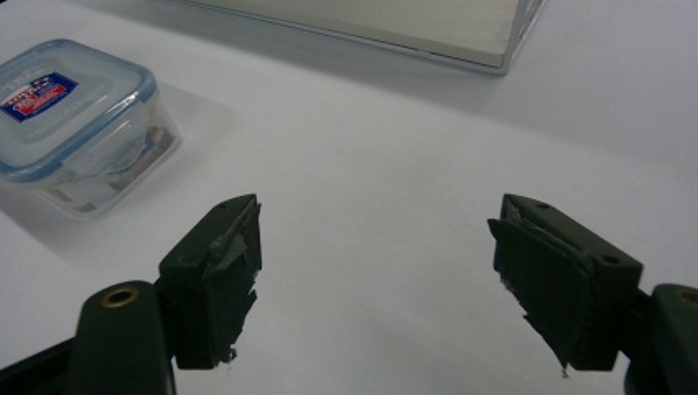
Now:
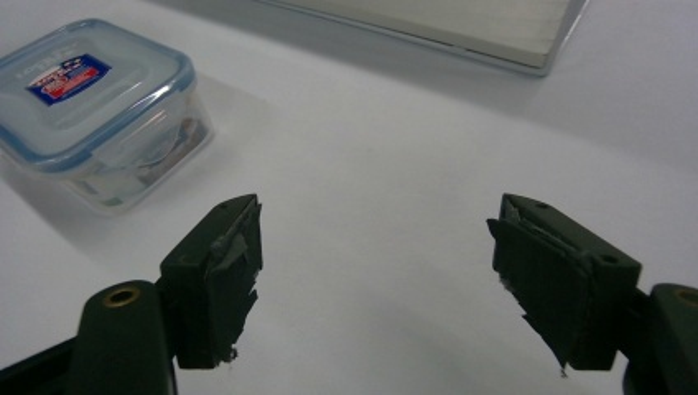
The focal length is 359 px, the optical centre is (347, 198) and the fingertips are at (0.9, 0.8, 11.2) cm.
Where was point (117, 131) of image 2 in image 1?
[84, 141]
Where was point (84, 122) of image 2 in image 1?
[54, 135]
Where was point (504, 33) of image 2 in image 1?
[464, 36]
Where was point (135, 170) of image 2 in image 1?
[106, 177]
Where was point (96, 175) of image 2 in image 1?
[68, 183]
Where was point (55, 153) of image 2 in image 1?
[27, 165]
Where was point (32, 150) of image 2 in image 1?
[6, 163]
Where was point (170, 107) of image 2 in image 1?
[134, 117]
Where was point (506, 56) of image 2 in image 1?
[466, 58]
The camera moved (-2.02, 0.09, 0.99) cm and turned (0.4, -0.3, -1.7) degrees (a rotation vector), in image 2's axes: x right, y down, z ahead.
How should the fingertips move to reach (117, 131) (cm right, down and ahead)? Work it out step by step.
Same point in image 1: (84, 141)
Lens distortion: small
With the camera's turn undone = (84, 141) rotated by (-0.4, 0.3, 1.7) degrees = (89, 136)
Parallax in x = 89 − 117 = -28 px
Pixels from centre = 89 − 347 = -258 px
Depth = (focal length × move right − pixels from centre × move ahead) ÷ parallax = (359 × (-2.02) − (-258) × 0.99) ÷ (-28) = (-725.18 − (-255.42)) ÷ (-28) = -469.76 ÷ (-28) = 16.8 cm
Right of the camera ≈ -10.9 cm
Down from the camera ≈ -3.2 cm
From the fingertips = (right, down, depth) − fingertips = (-10.9, -3.2, 16.8) − (0.9, 0.8, 11.2) = (-11.8, -4.0, 5.6) cm
If I closed now, would that point be between the fingertips? no
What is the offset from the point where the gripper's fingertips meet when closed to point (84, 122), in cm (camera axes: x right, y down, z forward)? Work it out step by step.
Same point in image 1: (54, 135)
Lens distortion: small
With the camera's turn undone = (54, 135) rotated by (-0.4, 0.3, 1.7) degrees = (59, 129)
Parallax in x = 59 − 84 = -25 px
Pixels from centre = 59 − 347 = -288 px
Depth = (focal length × move right − pixels from centre × move ahead) ÷ parallax = (359 × (-2.02) − (-288) × 0.99) ÷ (-25) = (-725.18 − (-285.12)) ÷ (-25) = -440.06 ÷ (-25) = 17.6 cm
Right of the camera ≈ -13.1 cm
Down from the camera ≈ -3.8 cm
From the fingertips = (right, down, depth) − fingertips = (-13.1, -3.8, 17.6) − (0.9, 0.8, 11.2) = (-14.0, -4.6, 6.4) cm
If I closed now, would that point be between the fingertips? no
